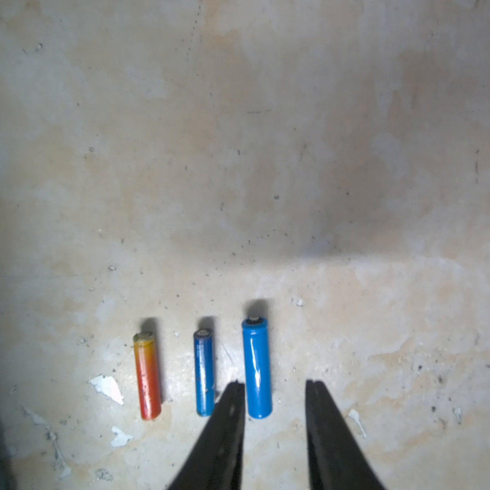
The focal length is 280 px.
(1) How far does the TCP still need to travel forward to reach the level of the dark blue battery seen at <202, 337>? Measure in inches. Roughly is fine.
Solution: 2 in
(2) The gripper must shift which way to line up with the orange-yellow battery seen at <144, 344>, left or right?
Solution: left
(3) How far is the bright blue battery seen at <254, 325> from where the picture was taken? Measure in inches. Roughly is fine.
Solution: 6 in
